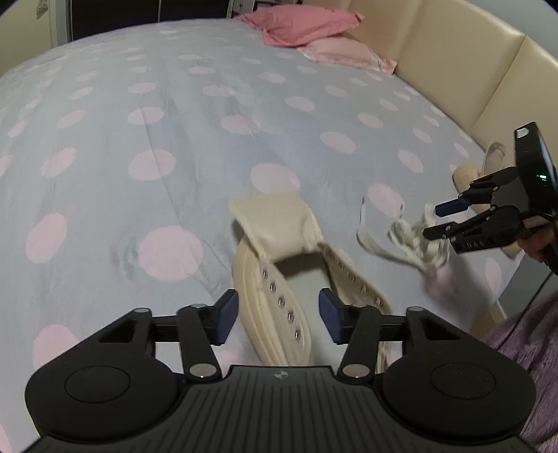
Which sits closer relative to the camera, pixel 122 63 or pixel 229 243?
pixel 229 243

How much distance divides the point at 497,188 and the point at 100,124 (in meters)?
0.637

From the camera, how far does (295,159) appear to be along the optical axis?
1.355 ft

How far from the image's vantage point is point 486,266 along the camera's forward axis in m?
0.381

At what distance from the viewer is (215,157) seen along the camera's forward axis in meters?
0.374

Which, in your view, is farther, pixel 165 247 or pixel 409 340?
pixel 165 247

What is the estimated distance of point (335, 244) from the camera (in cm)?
32.9

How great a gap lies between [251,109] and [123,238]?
357mm

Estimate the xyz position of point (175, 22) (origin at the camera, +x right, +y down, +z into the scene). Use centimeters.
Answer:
(-57.0, -113.8, 98.1)

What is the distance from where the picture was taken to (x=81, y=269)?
229mm

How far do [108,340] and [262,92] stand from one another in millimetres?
593

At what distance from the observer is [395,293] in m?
0.307

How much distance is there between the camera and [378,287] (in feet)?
1.006

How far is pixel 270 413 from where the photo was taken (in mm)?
44

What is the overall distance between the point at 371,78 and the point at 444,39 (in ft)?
1.299

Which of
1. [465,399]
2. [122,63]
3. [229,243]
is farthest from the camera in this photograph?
[122,63]

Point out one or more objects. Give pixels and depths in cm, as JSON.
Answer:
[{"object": "cream shoe", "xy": [296, 275], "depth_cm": 25.9}, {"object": "spotted bedspread", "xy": [157, 139], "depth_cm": 37.6}]

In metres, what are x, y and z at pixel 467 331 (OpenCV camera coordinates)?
(0.284, 0.153, 0.295)
